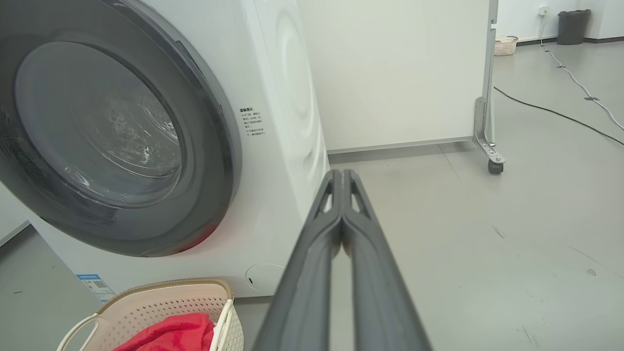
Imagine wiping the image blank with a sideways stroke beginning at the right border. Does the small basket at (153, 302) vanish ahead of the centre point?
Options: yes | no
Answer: no
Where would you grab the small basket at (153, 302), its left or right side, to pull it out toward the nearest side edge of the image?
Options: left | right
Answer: left
